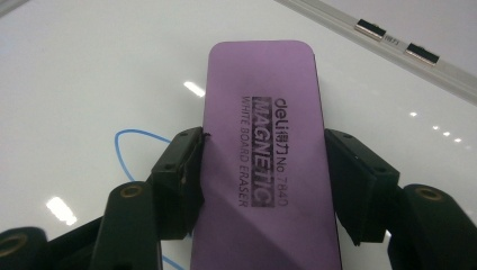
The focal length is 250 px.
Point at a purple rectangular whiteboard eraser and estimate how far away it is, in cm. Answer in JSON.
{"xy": [266, 226], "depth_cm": 7.7}
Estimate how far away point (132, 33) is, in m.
0.160
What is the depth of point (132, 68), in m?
0.148
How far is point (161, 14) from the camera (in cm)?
16.6
